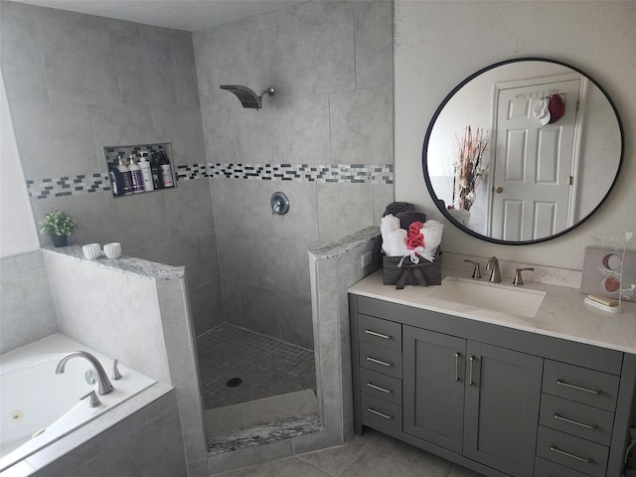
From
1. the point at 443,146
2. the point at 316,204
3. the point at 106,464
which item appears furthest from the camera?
the point at 316,204

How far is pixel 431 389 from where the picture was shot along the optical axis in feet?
6.68

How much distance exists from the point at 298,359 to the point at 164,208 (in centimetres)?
153

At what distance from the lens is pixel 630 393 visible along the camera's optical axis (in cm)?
155

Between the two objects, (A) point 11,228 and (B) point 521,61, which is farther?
(A) point 11,228

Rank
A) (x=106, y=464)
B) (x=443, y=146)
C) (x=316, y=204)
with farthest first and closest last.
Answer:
(x=316, y=204) > (x=443, y=146) > (x=106, y=464)

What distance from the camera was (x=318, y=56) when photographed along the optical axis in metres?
2.67

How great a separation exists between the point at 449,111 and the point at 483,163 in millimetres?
333

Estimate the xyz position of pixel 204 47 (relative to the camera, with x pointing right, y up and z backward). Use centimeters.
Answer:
(-86, 145, -321)

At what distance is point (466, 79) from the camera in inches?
86.0

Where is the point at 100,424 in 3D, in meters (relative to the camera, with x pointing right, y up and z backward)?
(-0.94, -0.80, -1.82)

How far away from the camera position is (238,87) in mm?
2686

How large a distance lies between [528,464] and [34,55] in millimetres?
3341

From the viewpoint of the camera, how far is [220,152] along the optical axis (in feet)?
11.1

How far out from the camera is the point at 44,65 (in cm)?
251

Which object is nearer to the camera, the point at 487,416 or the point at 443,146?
the point at 487,416

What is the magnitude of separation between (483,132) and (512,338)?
104cm

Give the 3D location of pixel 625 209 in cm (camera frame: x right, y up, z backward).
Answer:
(141, 13, -194)

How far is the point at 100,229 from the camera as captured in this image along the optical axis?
2.86m

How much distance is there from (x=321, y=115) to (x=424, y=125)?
0.71 metres

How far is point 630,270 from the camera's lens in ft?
6.17

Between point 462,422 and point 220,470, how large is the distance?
4.07 ft

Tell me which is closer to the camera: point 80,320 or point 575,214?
point 575,214
